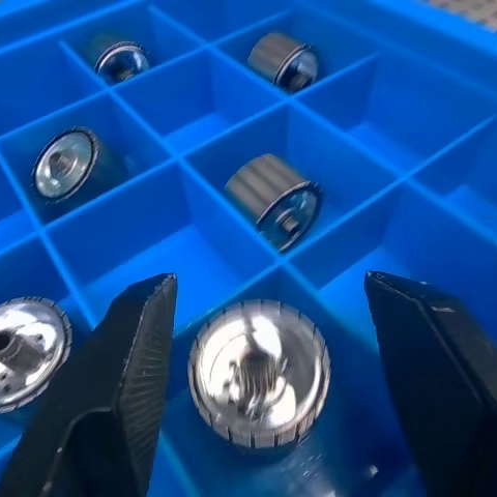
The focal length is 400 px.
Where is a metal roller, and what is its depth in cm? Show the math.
Position in the image: (270, 191)
Edge pixels: (245, 164), (307, 227)
Apparent size = √((307 − 245)² + (227 − 164)²) = 88 px
Actual size ≈ 3.2 cm
Depth = focal length × actual size / apparent size = 400 × 3.2 / 88 = 14.5 cm
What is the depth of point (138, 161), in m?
0.18
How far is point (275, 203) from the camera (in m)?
0.13
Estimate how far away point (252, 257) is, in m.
0.13
